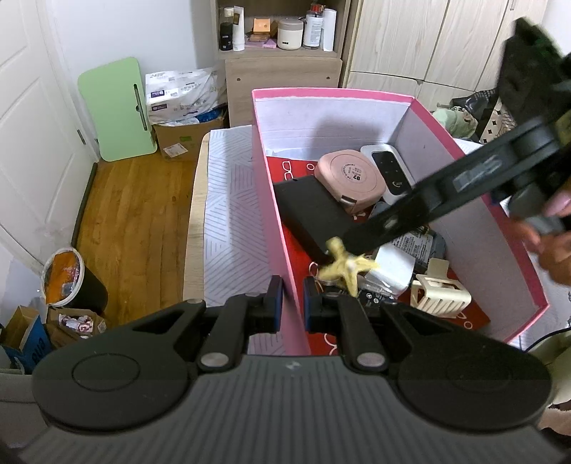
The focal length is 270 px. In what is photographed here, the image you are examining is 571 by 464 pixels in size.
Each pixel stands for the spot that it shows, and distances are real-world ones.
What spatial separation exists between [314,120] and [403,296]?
0.222m

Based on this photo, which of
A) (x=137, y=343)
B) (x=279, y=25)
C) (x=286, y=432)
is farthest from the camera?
(x=279, y=25)

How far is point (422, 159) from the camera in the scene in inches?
12.02

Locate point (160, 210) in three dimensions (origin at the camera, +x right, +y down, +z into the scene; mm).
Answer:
(-613, -46, 1172)

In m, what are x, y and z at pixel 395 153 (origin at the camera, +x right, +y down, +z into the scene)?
(0.150, -0.093, 0.347)

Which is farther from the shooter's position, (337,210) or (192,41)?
(192,41)

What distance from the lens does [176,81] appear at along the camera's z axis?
99.2cm

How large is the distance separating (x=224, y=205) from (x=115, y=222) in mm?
1137

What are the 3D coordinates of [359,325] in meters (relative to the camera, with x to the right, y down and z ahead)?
(0.021, 0.032, 0.074)

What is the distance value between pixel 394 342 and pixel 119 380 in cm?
7.7

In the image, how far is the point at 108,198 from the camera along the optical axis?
1.191 meters

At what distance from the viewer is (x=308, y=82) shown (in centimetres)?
99.1

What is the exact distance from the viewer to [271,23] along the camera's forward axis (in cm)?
88.4

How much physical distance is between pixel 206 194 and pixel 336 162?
158 mm

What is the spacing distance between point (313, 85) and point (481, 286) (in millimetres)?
1010

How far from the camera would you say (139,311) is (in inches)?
35.07

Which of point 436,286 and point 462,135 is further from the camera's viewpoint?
point 462,135

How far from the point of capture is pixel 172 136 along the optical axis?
1.216 m

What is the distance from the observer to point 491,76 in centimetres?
97.2

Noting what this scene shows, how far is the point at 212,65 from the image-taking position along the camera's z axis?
114.4cm

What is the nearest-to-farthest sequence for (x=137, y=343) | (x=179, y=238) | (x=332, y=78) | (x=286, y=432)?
(x=286, y=432)
(x=137, y=343)
(x=332, y=78)
(x=179, y=238)

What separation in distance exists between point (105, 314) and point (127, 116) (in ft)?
3.298

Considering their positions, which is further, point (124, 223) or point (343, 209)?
point (124, 223)
